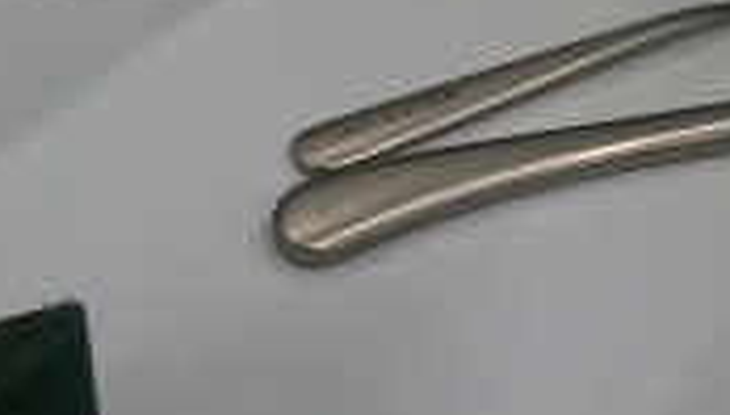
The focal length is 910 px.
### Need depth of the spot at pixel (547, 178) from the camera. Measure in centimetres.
18.8 centimetres

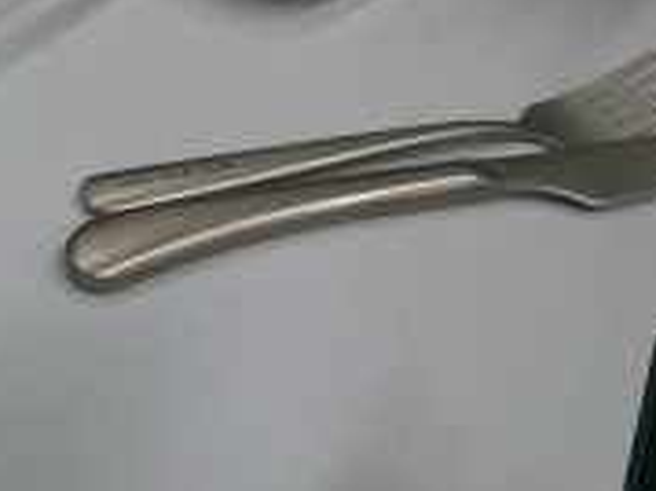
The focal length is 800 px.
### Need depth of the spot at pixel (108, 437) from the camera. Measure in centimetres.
14.8 centimetres

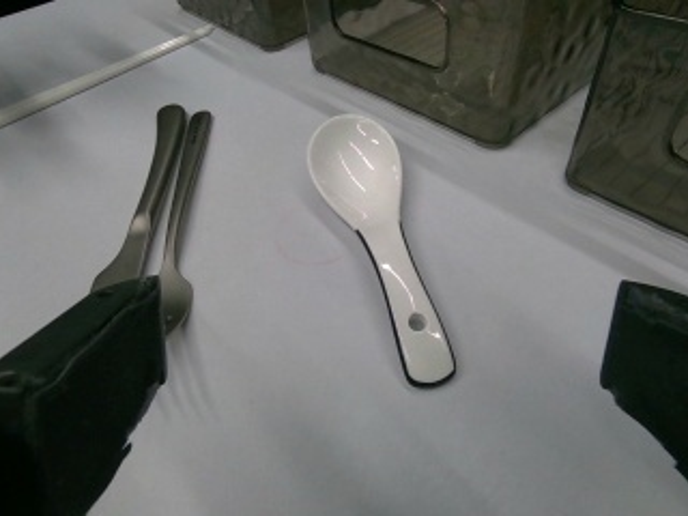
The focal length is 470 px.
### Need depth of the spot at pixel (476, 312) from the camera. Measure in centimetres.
17.2 centimetres

